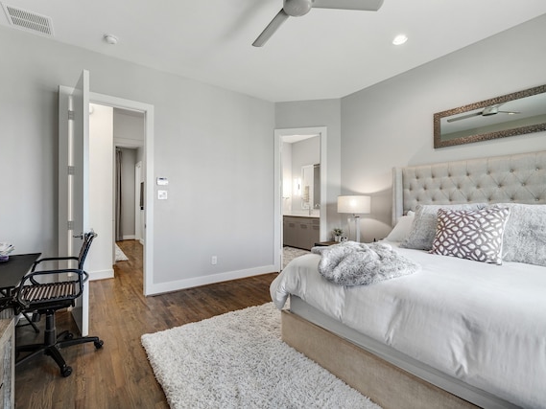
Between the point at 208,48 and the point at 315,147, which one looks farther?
the point at 315,147

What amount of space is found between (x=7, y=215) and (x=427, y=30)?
4176 mm

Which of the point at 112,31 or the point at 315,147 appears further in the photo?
the point at 315,147

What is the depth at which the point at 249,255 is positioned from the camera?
4.15 m

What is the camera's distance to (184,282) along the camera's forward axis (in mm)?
3490

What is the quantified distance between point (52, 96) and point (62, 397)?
8.53 ft

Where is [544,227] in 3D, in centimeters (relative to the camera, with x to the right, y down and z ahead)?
(179, 15, 189)

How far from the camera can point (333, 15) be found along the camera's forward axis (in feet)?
7.62

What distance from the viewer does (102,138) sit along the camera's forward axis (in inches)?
155

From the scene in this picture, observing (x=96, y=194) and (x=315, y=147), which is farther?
(x=315, y=147)

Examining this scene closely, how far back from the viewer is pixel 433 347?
1192mm

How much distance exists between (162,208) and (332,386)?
8.58 feet

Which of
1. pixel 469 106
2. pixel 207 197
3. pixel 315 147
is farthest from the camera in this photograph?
pixel 315 147

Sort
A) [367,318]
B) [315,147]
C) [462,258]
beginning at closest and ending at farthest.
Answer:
1. [367,318]
2. [462,258]
3. [315,147]

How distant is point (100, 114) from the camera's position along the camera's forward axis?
387 centimetres

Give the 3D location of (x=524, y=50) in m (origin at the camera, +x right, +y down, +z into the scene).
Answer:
(2.21, -1.36, 2.51)

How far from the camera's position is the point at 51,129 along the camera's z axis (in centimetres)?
260

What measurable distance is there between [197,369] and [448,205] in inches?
103

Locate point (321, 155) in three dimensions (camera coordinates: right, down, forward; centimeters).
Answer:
(74, -74, 421)

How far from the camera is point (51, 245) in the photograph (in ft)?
8.56

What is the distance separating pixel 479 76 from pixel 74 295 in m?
3.98

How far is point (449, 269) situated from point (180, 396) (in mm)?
1701

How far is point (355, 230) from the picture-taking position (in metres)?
3.90
